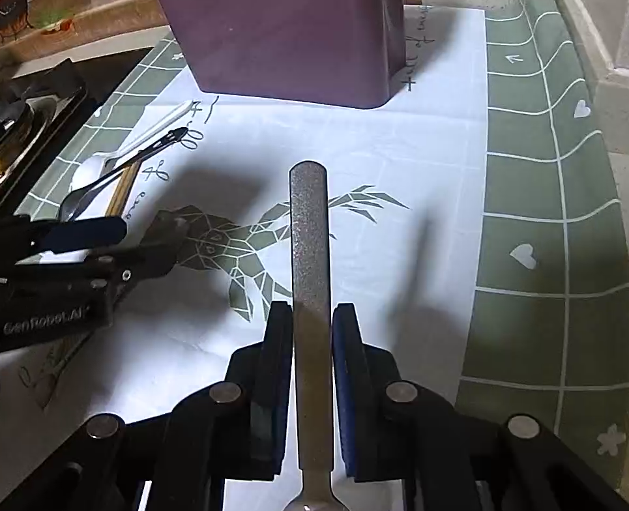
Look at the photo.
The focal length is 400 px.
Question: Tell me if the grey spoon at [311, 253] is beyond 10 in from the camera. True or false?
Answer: False.

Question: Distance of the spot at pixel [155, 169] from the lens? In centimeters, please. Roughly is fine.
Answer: It's 29 cm away.

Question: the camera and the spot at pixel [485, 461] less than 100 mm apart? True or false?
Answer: True.

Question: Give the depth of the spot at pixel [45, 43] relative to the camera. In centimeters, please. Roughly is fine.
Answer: Roughly 55 cm from the viewpoint.

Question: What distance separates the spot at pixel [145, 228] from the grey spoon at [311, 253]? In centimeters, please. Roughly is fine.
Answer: approx 17 cm

